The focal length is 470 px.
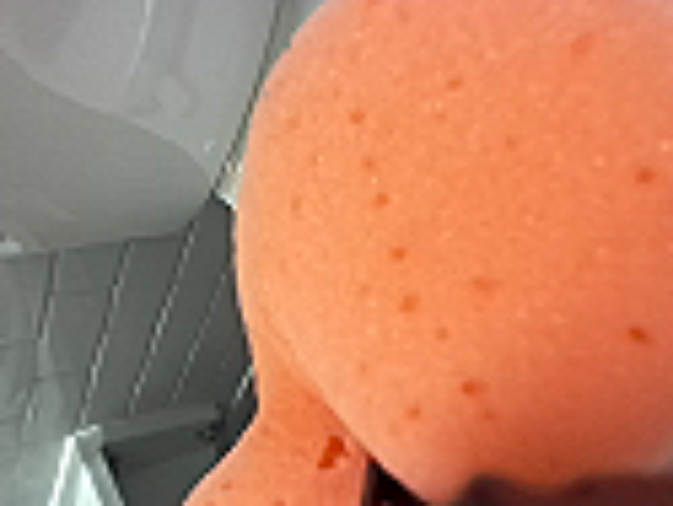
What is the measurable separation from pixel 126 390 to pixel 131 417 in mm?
86

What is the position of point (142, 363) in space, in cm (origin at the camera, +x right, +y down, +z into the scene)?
(-31.4, 17.9, 76.0)

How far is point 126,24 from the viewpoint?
0.863ft

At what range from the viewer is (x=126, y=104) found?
290 mm

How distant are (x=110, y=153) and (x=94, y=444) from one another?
2.145 ft

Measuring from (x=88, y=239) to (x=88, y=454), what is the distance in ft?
1.832

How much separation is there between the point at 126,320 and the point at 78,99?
469 millimetres

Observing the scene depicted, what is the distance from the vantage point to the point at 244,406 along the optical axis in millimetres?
1010

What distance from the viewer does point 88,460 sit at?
751 millimetres

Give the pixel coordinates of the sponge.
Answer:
(503, 234)

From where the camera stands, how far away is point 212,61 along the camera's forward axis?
0.987ft

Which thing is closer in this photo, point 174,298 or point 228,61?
point 228,61

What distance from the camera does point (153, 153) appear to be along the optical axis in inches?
12.67

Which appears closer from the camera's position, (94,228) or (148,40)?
(148,40)

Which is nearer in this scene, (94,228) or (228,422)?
(94,228)

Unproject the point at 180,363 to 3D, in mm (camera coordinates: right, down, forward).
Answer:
(-273, 193, 819)

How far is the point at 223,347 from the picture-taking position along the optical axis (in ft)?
2.854

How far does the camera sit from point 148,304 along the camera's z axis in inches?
26.84
